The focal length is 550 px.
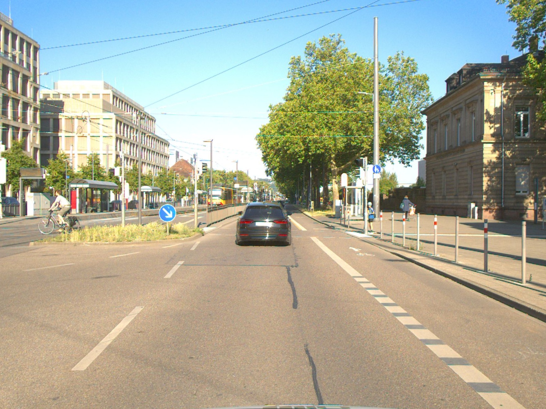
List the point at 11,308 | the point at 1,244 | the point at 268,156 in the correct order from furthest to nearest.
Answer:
1. the point at 268,156
2. the point at 1,244
3. the point at 11,308

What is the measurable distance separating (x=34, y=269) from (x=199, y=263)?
11.9 feet

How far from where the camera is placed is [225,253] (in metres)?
16.2

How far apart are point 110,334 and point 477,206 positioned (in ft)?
123

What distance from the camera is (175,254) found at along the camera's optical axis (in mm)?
15547

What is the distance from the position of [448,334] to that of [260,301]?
9.80ft

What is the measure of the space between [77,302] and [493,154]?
36087 millimetres

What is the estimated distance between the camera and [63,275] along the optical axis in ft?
37.0

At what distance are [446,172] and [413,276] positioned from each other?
1503 inches

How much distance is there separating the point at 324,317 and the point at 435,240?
1550cm

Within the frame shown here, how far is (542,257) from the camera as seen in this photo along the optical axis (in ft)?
47.3

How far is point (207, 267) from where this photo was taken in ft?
41.8

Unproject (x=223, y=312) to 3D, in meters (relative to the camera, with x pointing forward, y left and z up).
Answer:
(7.76, 0.70, -1.45)

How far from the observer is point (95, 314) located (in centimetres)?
754

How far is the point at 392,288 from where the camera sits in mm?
10048

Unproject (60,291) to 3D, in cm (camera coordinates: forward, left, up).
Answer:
(918, 352, -138)

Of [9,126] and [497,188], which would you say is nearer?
[497,188]

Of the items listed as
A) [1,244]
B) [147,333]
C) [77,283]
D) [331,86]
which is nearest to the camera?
[147,333]

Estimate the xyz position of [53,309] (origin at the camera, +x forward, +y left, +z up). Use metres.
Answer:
(7.77, 3.09, -1.41)

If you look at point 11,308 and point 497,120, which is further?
point 497,120

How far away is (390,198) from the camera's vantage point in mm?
73542

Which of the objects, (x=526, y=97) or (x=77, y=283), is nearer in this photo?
(x=77, y=283)

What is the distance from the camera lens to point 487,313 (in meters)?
7.91
